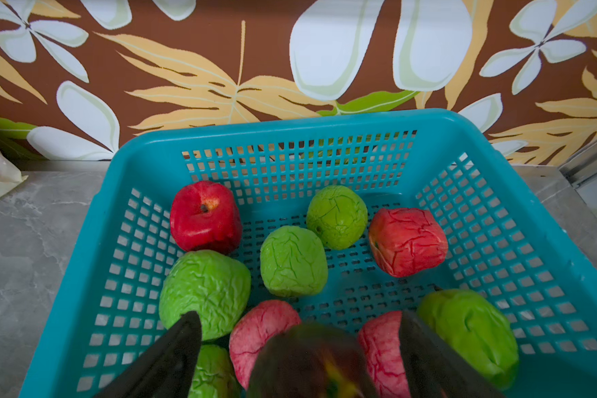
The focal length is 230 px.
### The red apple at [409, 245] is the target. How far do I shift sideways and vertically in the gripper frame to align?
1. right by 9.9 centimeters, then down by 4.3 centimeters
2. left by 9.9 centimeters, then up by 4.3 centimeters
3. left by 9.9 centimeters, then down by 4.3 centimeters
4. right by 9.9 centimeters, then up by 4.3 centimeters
1.

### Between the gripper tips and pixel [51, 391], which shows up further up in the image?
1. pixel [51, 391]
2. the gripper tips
2.

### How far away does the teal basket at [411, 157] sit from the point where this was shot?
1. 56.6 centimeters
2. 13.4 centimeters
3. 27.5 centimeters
3.

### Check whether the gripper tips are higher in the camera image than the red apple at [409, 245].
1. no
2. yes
1.

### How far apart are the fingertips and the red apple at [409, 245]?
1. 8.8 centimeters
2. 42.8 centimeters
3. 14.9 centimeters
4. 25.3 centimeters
3.

